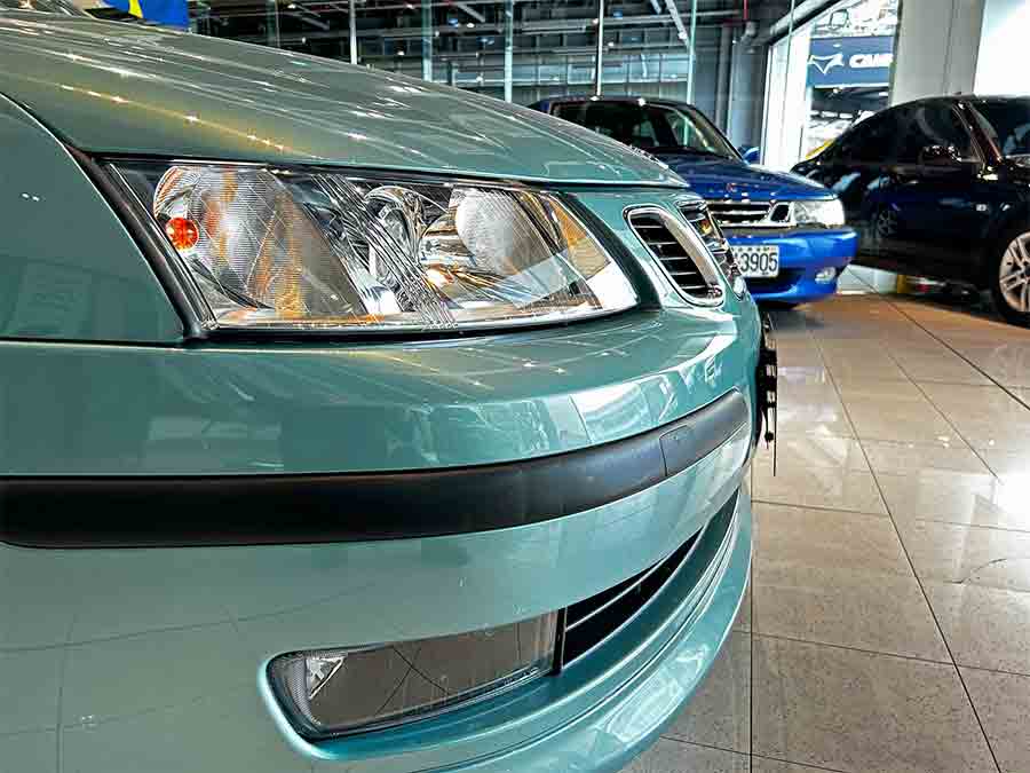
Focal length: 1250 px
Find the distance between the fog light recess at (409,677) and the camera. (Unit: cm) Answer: 113.5 cm
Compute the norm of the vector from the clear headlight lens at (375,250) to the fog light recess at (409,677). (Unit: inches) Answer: 15.4 in
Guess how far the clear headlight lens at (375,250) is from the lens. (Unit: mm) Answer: 1162 mm
